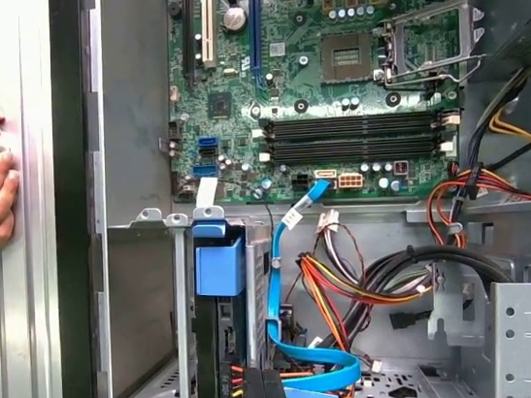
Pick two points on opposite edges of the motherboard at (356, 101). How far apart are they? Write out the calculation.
Physical size ≈ 24.7 cm
Endpoints: (170, 101), (460, 101)
Size in pixels = 460 − 170 = 290 px
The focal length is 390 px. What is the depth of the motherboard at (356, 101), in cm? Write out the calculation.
Depth = focal length × physical size / size in pixels = 390 × 24.7 / 290 = 33.2 cm
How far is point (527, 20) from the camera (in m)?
0.223
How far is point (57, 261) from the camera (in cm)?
20.9
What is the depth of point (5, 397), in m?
0.429
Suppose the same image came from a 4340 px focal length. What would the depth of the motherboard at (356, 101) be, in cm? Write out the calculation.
Depth = focal length × physical size / size in pixels = 4340 × 24.7 / 290 = 369.6 cm
